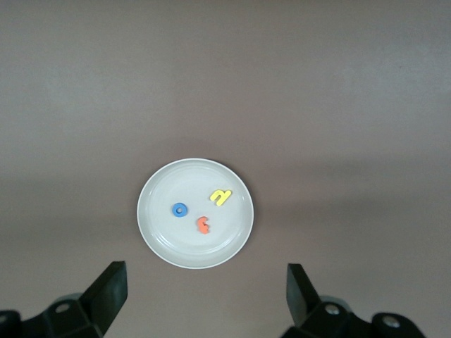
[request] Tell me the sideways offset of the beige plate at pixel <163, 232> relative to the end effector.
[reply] Left 10.1 cm
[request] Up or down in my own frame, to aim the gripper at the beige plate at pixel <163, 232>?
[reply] Down
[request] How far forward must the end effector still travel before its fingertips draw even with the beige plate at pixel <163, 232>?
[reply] 31.8 cm
